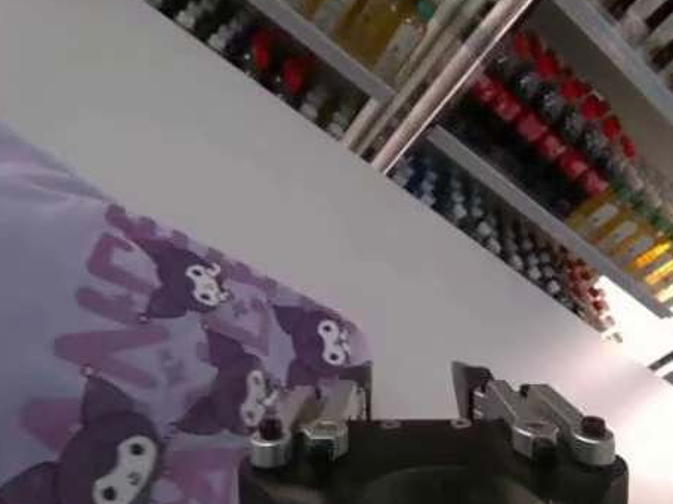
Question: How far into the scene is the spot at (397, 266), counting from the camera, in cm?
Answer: Depth: 42.7 centimeters.

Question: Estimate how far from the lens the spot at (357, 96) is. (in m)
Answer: It's roughly 1.199 meters from the lens.

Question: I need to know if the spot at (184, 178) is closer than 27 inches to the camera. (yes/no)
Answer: Yes.

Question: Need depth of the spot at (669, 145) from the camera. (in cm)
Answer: Maybe 133.5 centimeters.

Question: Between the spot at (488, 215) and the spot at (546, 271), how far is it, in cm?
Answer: About 22.2 centimeters, straight-line.

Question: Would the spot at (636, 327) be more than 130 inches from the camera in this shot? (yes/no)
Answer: No.

